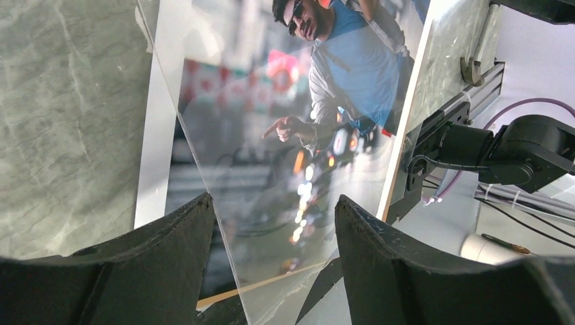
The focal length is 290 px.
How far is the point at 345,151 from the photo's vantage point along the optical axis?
0.951 ft

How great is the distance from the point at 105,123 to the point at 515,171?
41.9 cm

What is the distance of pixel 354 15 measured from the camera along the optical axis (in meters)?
0.248

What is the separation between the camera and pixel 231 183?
209 mm

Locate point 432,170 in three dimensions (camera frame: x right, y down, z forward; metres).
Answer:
(0.227, 0.009, 0.452)

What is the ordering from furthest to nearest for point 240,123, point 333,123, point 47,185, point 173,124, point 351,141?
point 351,141 → point 333,123 → point 240,123 → point 173,124 → point 47,185

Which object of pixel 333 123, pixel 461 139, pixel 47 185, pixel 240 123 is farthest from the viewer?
pixel 461 139

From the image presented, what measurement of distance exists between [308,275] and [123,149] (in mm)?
220

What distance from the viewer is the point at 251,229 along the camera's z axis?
0.233 metres

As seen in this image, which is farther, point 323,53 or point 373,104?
point 373,104

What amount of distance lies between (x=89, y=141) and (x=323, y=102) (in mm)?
171

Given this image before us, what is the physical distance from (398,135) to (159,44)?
28.4cm

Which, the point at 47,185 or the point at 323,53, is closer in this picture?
the point at 47,185

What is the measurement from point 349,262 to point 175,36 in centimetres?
14.4

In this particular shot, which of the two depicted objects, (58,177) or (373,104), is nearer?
(58,177)

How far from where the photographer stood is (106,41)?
0.465 ft

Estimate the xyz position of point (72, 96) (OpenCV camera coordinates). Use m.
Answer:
(-0.103, -0.032, 0.138)

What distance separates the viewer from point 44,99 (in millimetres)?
132

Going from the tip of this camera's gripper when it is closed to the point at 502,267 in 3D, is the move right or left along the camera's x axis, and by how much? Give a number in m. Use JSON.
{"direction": "right", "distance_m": 0.036}

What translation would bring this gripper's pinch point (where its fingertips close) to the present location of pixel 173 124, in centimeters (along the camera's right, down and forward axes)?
(-6.0, -4.1, 2.1)

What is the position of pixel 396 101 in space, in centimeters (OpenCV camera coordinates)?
(12.4, -7.2, 33.1)

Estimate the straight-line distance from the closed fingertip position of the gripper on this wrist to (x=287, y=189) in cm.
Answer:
10.0

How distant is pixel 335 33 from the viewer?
23.8 centimetres

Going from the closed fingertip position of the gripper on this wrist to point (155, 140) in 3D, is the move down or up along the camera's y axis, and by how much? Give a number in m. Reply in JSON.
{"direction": "up", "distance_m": 0.031}

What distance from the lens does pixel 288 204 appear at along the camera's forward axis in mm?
254

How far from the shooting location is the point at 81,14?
0.133 meters

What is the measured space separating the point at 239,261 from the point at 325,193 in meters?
0.105
